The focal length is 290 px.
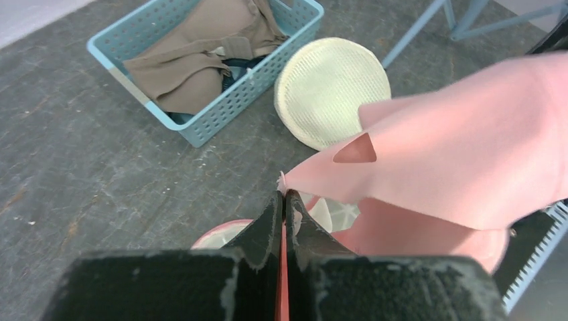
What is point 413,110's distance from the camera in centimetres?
11.8

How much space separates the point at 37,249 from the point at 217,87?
32.7 cm

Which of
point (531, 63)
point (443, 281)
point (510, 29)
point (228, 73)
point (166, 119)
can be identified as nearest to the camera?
point (443, 281)

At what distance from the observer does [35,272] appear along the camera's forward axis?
0.369 m

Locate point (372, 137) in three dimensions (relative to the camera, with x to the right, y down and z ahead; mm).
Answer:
(35, -10, 120)

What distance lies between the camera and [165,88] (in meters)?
0.391

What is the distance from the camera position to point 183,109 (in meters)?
0.411

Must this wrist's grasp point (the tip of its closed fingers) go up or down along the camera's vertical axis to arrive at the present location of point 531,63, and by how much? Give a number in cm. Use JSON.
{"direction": "up", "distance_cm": 5.4}

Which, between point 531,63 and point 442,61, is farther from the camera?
point 442,61

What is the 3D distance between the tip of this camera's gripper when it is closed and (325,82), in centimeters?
29.9

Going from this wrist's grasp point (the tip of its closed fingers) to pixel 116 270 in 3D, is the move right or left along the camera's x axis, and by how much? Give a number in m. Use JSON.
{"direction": "left", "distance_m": 0.017}

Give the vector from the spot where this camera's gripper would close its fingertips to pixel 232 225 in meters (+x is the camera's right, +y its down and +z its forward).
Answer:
(-0.073, 0.066, 0.234)

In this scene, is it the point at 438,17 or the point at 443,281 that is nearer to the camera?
the point at 443,281

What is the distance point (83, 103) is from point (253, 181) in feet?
1.014

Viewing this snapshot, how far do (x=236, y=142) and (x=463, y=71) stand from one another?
16.41 inches

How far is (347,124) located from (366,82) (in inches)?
2.55

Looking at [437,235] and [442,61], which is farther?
[442,61]

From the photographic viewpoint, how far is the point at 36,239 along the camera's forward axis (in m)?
0.384

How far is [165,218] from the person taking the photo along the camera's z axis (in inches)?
15.71

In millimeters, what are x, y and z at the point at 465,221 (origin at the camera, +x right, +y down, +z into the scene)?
(56, 19, 91)

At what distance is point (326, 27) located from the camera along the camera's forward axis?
0.540 m

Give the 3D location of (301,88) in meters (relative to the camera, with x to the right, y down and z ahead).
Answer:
(0.018, -0.105, 0.418)

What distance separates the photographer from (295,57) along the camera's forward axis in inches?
16.25

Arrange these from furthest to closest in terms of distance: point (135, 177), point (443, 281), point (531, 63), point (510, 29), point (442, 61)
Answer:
point (510, 29) → point (442, 61) → point (135, 177) → point (531, 63) → point (443, 281)

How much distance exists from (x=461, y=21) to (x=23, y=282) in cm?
74.4

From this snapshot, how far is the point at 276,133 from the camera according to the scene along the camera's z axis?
0.453 meters

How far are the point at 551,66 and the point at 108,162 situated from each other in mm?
487
